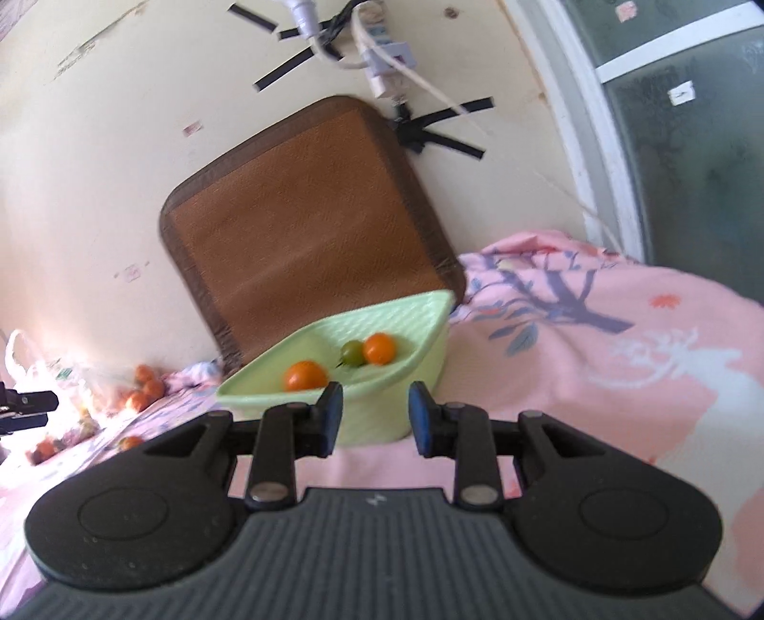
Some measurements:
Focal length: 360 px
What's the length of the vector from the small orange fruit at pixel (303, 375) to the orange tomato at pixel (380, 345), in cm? 7.9
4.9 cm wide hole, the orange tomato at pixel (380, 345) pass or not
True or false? True
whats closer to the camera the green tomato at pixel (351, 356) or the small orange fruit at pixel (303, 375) small orange fruit
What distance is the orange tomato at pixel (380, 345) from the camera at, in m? 0.325
